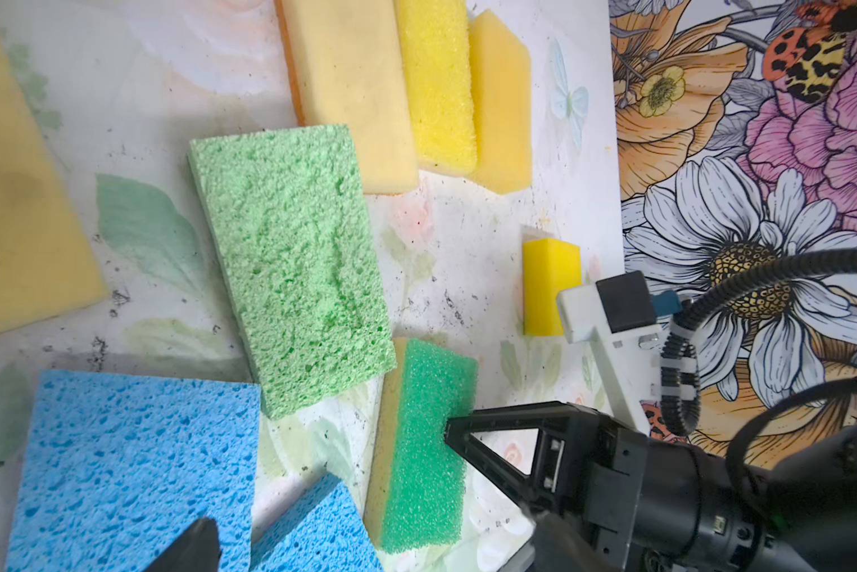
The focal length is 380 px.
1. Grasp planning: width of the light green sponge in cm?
The light green sponge is roughly 7.0 cm across.
